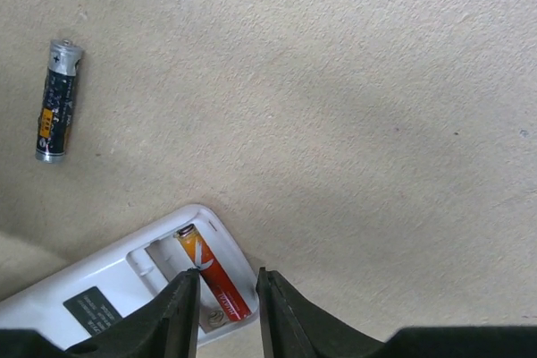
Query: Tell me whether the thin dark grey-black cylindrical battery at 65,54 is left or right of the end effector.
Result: left
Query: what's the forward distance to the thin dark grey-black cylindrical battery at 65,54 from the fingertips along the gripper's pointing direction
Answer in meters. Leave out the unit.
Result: 0.037
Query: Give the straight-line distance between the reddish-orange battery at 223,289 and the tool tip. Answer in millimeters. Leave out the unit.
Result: 7
